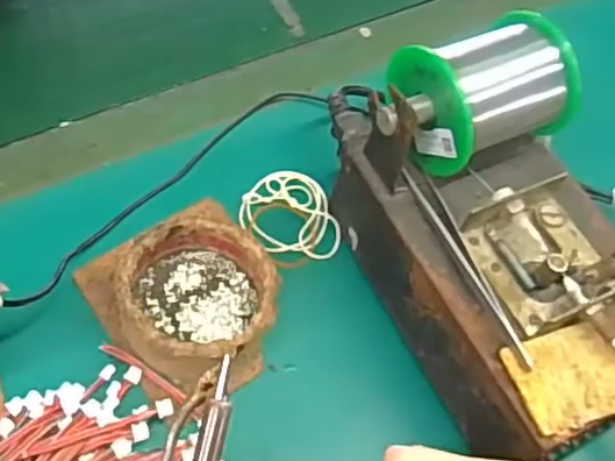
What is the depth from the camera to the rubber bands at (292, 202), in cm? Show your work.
Edge pixels: (239, 223), (339, 224)
Real size across the line of sight ≈ 6.3 cm
Size in the image = √((339 − 239)² + (224 − 223)²) = 100 px
Focal length ≈ 730 px
Depth = focal length × real size ÷ size in the image = 730 × 6.3 ÷ 100 = 46.0 cm
